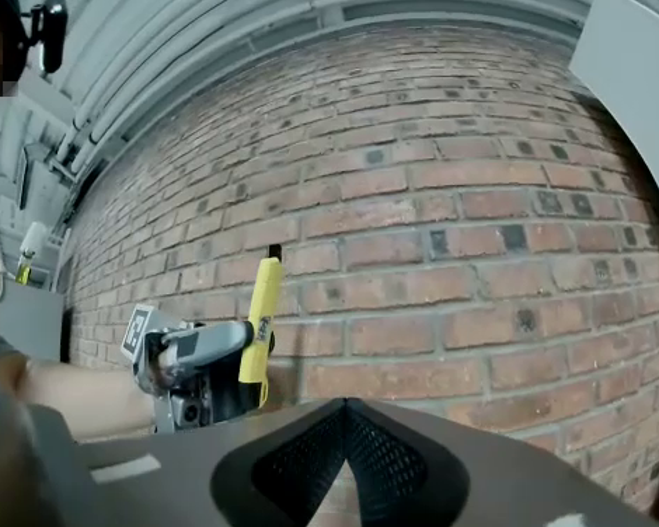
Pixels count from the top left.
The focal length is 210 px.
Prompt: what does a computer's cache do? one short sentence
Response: It keeps frequently used data somewhere fast so it can be accessed more quickly.

Prompt: How far from pixel column 347, row 166 is pixel column 260, row 150 in centimetres? A rough figure will do. Reply in plain English.
Response: Close to 23 cm.

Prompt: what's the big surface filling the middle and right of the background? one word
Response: Wall

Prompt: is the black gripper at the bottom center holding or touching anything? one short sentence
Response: No, its black fingers don't appear to be holding anything.

Prompt: How far is the point seen at column 262, row 327 from me, looking through this camera in centimetres? A rough figure will do. Reply in plain English.
Response: Somewhere near 19 cm.

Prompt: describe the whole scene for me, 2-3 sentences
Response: A wide-angle view shows a red brick wall under a white ceiling with pipes. On the left, a bare arm reaches in beside a grey and black device with a slim yellow object with a black tip at its front. Black gripper fingers stick up from the bottom edge.

